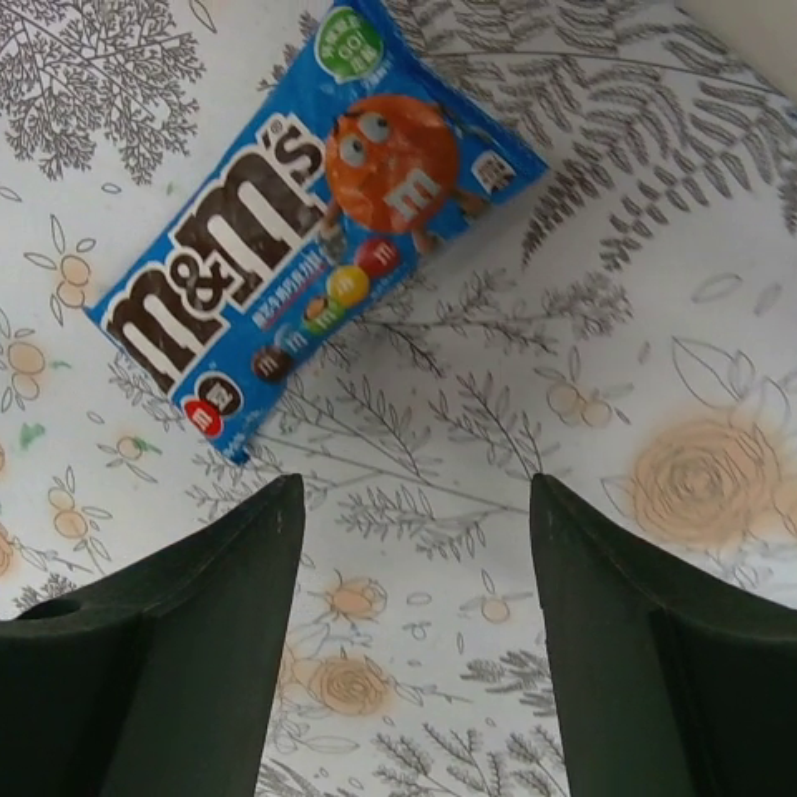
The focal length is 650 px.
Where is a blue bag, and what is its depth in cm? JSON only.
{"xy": [366, 165], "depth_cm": 15.3}
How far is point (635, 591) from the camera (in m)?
0.081
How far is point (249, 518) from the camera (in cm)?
11.2
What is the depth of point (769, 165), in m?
0.159
